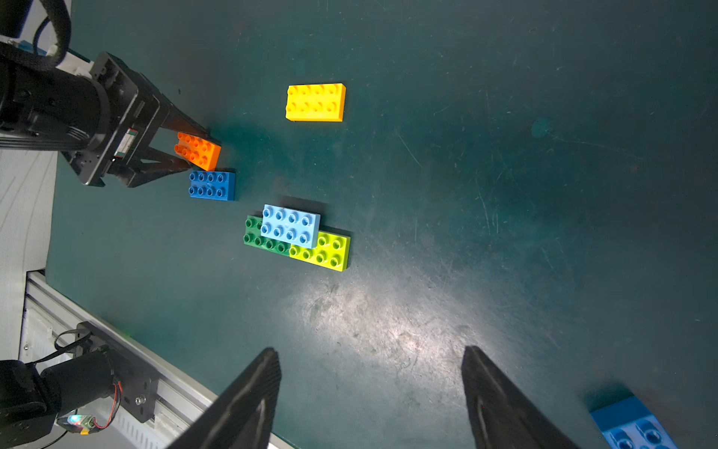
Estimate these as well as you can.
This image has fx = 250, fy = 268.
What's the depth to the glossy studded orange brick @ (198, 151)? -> ~309 mm
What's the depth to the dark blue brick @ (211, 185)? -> ~315 mm
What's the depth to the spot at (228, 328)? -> ~315 mm
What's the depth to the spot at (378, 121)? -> ~249 mm
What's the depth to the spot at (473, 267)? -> ~217 mm
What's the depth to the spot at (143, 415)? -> ~356 mm
